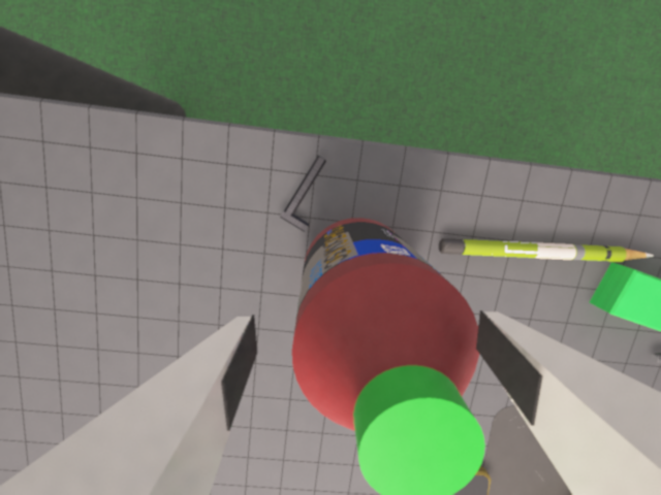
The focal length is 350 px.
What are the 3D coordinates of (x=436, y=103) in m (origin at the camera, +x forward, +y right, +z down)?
(0.947, 0.290, -0.395)

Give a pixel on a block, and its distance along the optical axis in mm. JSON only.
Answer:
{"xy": [630, 295], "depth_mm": 210}

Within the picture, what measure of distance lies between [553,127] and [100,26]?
1.232 meters

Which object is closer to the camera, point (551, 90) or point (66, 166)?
point (66, 166)

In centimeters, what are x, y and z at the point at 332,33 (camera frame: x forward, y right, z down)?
(89.7, 0.4, -55.6)

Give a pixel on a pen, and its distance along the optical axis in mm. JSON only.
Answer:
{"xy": [537, 250], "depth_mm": 212}

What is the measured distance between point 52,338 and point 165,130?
0.511ft

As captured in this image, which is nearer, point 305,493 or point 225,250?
point 225,250

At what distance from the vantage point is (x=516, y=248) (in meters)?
0.211

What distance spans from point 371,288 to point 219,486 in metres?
0.241

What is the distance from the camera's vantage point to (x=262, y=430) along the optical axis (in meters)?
0.247

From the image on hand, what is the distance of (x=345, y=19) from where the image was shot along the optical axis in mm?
891

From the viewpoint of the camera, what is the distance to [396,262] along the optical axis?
117 millimetres

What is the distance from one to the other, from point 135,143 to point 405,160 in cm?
15.6

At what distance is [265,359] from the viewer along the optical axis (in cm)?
23.4

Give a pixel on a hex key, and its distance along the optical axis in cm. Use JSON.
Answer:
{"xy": [302, 194], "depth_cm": 20.3}

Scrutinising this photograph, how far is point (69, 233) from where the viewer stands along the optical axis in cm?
20.9

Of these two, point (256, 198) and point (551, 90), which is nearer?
point (256, 198)

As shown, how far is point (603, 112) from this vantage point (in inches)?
38.11

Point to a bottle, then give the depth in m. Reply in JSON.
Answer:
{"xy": [388, 354], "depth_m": 0.096}

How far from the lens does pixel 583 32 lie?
0.917m
